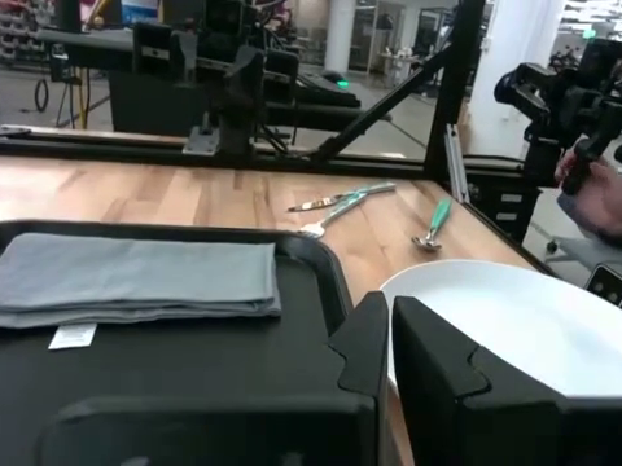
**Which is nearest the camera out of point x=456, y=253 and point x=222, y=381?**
In this photo, of point x=456, y=253 and point x=222, y=381, the one closer to the camera is point x=222, y=381.

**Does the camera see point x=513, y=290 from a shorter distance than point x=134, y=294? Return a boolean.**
false

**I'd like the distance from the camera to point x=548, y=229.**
From the viewpoint of this photo, point x=548, y=229 is 2499mm away.

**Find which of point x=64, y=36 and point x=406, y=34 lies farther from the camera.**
Between point x=64, y=36 and point x=406, y=34, the greater distance from the camera belongs to point x=406, y=34.

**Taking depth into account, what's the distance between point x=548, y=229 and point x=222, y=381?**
Between point x=548, y=229 and point x=222, y=381, the distance is 2711mm.

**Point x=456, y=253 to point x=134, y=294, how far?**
The real-world distance between point x=456, y=253 and point x=134, y=294 is approximately 354mm.

